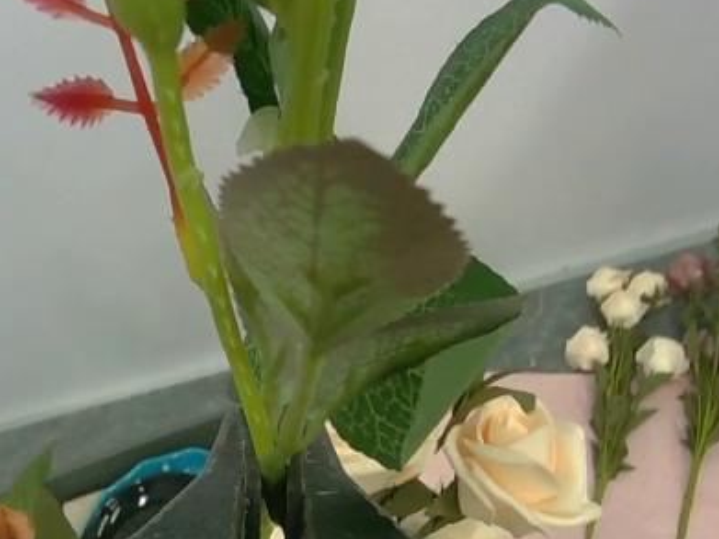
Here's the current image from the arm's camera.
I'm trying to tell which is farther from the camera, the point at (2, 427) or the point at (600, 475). The point at (2, 427)
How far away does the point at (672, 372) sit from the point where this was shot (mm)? 752 millimetres
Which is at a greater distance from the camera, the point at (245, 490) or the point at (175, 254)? The point at (175, 254)
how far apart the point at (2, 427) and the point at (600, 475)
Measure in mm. 661 millimetres
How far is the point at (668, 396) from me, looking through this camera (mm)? 762 millimetres
